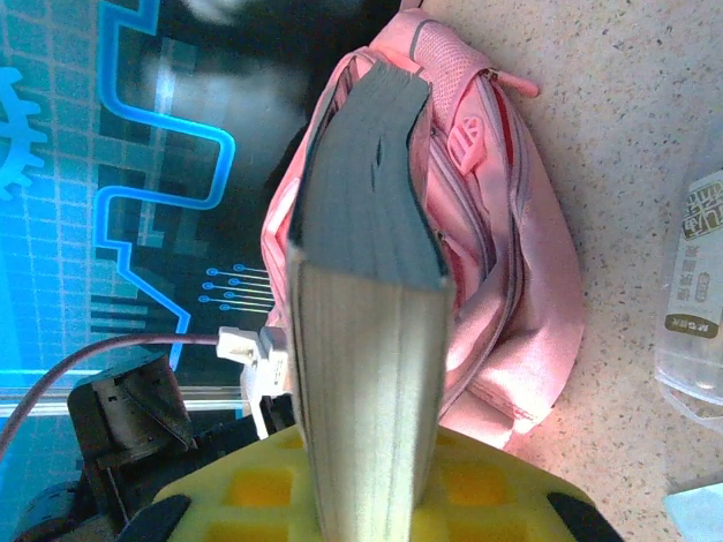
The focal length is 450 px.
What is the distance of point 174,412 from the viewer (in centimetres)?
31.9

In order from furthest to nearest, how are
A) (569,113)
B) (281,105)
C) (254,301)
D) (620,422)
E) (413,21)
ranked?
(254,301) > (281,105) > (413,21) > (569,113) > (620,422)

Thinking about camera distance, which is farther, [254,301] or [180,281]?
[254,301]

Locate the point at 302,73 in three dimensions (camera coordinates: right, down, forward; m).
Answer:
(-0.066, -0.222, 0.508)

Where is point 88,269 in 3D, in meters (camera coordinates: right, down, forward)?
(-0.408, -0.003, 0.668)

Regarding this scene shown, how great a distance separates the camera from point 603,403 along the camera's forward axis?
0.819ft

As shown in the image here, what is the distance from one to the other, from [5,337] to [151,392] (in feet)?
2.048

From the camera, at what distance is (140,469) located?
0.998 feet

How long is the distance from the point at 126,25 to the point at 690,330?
51.7 centimetres

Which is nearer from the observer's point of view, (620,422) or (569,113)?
(620,422)

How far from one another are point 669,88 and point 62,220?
2.176 feet

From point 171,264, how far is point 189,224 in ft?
0.302

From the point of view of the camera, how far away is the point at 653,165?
9.44 inches

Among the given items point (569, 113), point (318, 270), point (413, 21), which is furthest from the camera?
point (413, 21)

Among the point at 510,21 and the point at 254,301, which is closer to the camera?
the point at 510,21

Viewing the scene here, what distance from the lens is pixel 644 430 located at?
0.750 feet

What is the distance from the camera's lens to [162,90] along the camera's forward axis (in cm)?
49.1

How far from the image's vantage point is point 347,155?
0.224ft

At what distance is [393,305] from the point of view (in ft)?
0.157

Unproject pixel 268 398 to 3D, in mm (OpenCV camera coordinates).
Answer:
(-71, 97, 342)

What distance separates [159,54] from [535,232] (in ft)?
1.374

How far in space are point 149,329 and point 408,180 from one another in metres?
0.847

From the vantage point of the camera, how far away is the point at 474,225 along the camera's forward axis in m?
0.289
